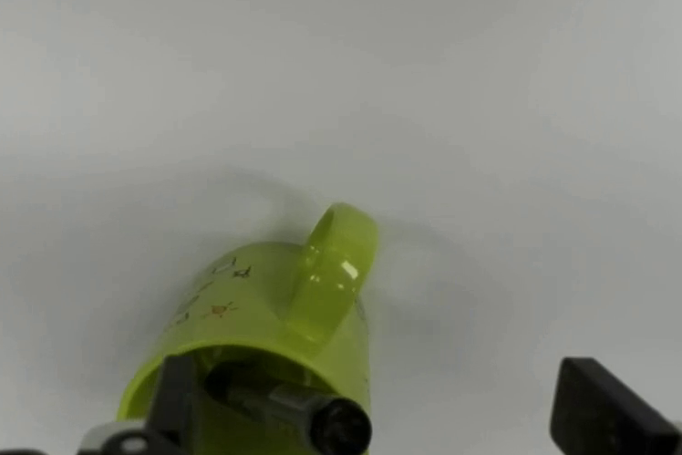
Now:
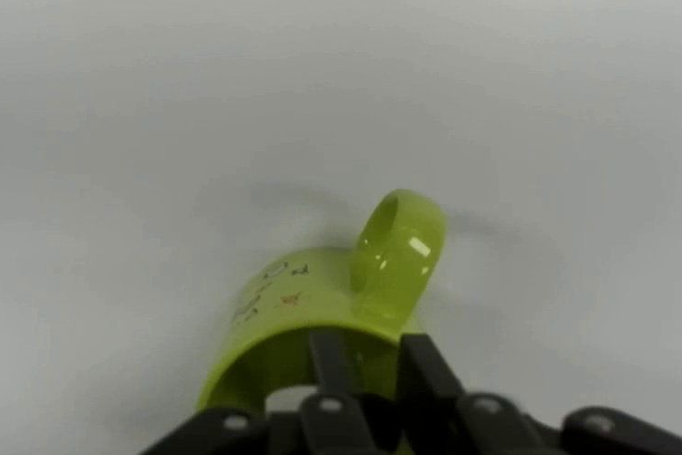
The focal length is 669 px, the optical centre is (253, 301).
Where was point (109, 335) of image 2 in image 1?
[65, 303]
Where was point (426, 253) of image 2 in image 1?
[354, 275]
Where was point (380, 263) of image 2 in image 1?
[313, 281]
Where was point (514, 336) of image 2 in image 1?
[454, 344]
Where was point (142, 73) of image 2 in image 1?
[108, 52]
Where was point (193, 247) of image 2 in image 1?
[150, 228]
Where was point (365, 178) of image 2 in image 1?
[322, 179]
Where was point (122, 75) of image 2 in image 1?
[88, 52]
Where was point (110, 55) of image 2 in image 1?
[76, 30]
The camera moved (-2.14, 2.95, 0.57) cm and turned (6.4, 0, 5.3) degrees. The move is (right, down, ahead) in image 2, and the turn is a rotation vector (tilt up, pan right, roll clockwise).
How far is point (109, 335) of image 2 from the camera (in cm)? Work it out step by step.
Same point in image 1: (65, 303)
Lens distortion: small
Corrected for the turn = (65, 303) rotated by (-6.4, 0, -5.3) degrees = (68, 396)
Disparity in y = 396 − 335 = 61 px
Pixels from centre = 396 − 301 = 95 px
Depth = (focal length × move down − pixels from centre × move ahead) / disparity = (669 × 2.95 − 95 × 0.57) / 61 = (1973.55 − 54.15) / 61 = 1919.4 / 61 = 31.5 cm
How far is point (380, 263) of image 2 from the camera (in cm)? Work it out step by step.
Same point in image 1: (313, 281)
Lens distortion: small
Corrected for the turn = (313, 281) rotated by (-6.4, 0, -5.3) degrees = (315, 350)
Disparity in y = 350 − 263 = 87 px
Pixels from centre = 350 − 301 = 49 px
Depth = (focal length × move down − pixels from centre × move ahead) / disparity = (669 × 2.95 − 49 × 0.57) / 87 = (1973.55 − 27.93) / 87 = 1945.62 / 87 = 22.4 cm
